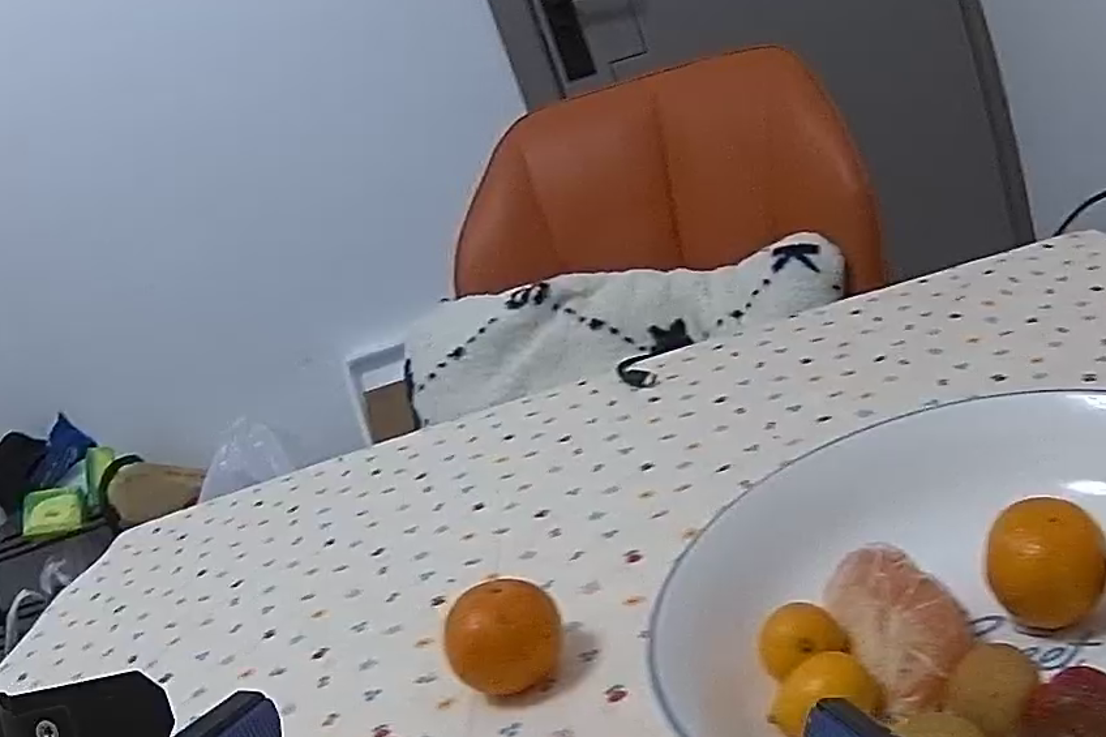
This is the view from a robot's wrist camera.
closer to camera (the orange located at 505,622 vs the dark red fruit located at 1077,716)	The dark red fruit
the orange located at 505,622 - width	4.0 cm
